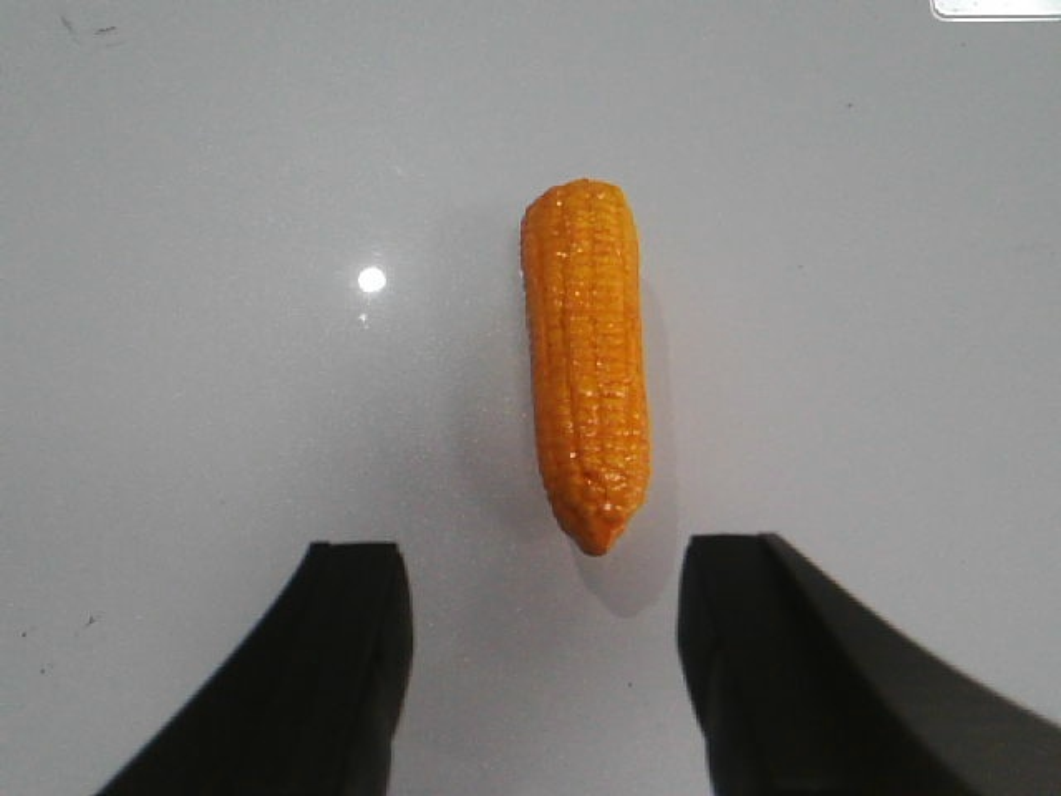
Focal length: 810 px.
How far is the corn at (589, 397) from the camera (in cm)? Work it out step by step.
Actual size ≈ 13.2 cm
Endpoints: (574, 181), (601, 554)
Apparent size = √((601 − 574)² + (554 − 181)²) = 374 px
Depth = focal length × actual size / apparent size = 810 × 13.2 / 374 = 28.6 cm
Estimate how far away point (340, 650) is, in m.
0.088
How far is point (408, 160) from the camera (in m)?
0.358
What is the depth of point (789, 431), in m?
0.300
